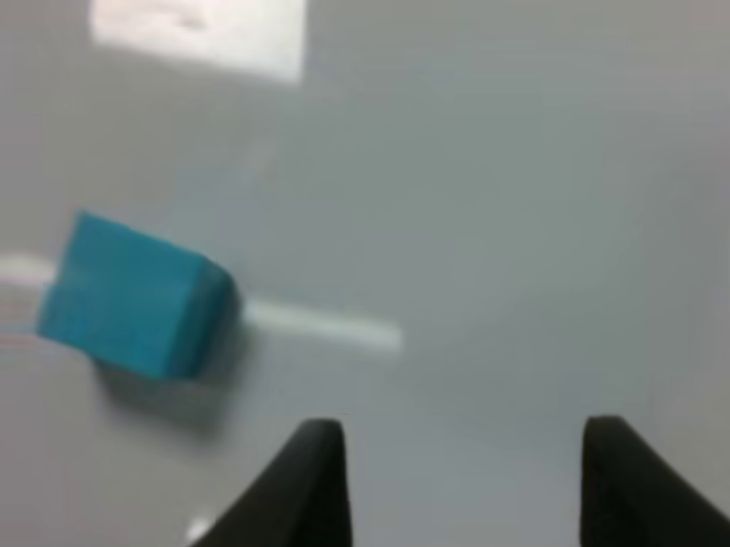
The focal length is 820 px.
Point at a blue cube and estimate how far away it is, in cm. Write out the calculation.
Position in the image: (136, 301)
Opposite edges: (59, 273), (216, 332)
Apparent span = √((216 - 59)² + (332 - 273)²) = 168 px
Real span ≈ 5.7 cm
Depth = focal length · real span / apparent span = 820 · 5.7 / 168 = 27.8 cm
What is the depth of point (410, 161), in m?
0.306
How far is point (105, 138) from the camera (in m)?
0.293
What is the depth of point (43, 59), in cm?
29.2
